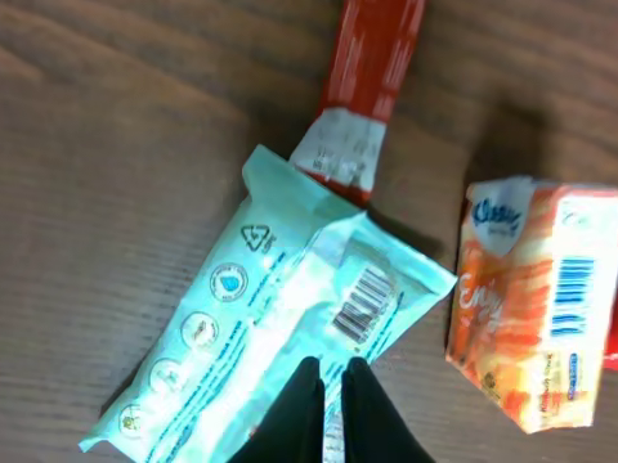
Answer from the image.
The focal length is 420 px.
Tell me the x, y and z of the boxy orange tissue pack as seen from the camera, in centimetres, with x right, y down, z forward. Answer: 6.2, 2.0, 12.1
